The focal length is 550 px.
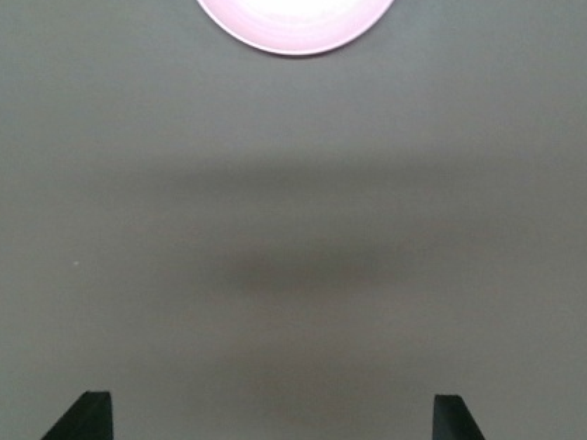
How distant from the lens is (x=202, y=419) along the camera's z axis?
582mm

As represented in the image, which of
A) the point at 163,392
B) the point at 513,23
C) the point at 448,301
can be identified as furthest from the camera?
the point at 163,392

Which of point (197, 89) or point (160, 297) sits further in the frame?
point (160, 297)

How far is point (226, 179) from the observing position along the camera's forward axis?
0.52 metres

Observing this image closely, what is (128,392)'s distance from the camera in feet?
1.90

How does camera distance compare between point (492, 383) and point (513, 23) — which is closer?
point (513, 23)

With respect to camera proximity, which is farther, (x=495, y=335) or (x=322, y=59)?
(x=495, y=335)

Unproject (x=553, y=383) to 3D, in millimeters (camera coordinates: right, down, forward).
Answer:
(266, 166, 551)

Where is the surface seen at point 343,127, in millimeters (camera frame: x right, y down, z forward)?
(46, -86, 500)

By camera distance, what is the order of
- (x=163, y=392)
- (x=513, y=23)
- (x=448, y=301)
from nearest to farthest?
(x=513, y=23), (x=448, y=301), (x=163, y=392)

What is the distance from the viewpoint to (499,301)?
534 millimetres

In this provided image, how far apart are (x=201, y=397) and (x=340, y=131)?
0.31 metres

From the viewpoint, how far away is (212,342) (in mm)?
560

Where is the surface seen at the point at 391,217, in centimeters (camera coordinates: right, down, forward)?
(9.4, -0.3, 51.9)

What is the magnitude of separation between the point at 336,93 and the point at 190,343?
0.29 metres

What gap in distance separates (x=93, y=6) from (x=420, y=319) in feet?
1.40

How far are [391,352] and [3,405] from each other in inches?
16.27

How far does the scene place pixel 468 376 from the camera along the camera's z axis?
55.3 cm

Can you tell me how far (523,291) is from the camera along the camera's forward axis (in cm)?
53.1

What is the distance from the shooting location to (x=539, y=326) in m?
0.54

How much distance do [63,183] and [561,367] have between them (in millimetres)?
526

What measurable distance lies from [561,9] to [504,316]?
0.29m

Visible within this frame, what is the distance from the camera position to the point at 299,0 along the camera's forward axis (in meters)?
0.47
